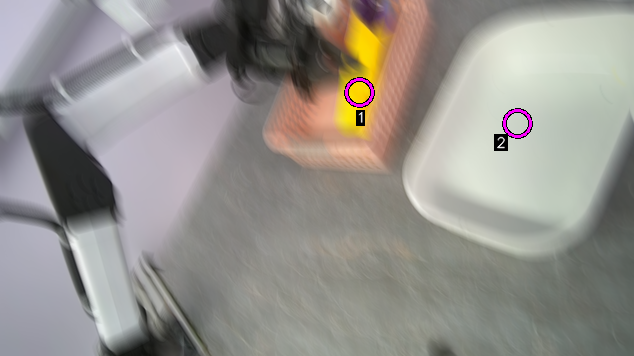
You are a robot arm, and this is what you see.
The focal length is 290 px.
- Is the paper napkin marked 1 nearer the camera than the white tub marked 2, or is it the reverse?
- The white tub.
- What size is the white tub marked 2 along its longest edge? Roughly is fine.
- 0.25 meters.
